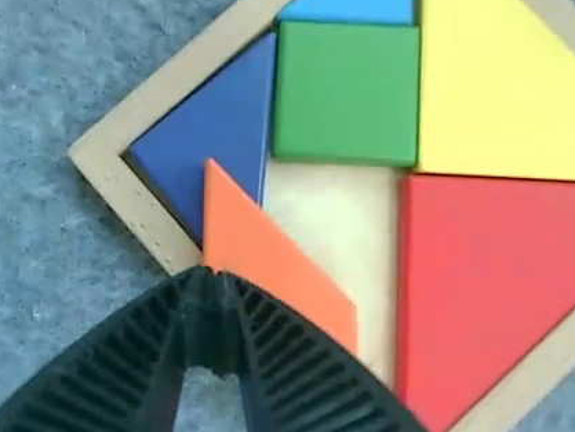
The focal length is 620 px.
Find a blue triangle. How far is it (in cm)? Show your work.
Position in the image: (224, 122)
Edge pixels: (196, 91), (264, 173)
Apparent size = √((264 - 196)² + (173 - 91)²) = 107 px
Actual size ≈ 2.7 cm
Depth = focal length · actual size / apparent size = 620 · 2.7 / 107 = 15.6 cm
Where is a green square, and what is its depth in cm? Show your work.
Position in the image: (345, 105)
Edge pixels: (276, 90), (418, 97)
Apparent size = √((418 - 276)² + (97 - 90)²) = 142 px
Actual size ≈ 3.5 cm
Depth = focal length · actual size / apparent size = 620 · 3.5 / 142 = 15.3 cm
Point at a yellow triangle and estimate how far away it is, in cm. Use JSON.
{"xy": [515, 105], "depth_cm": 15.5}
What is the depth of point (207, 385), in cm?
15.5
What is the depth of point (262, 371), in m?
0.097
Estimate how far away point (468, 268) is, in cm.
15.0
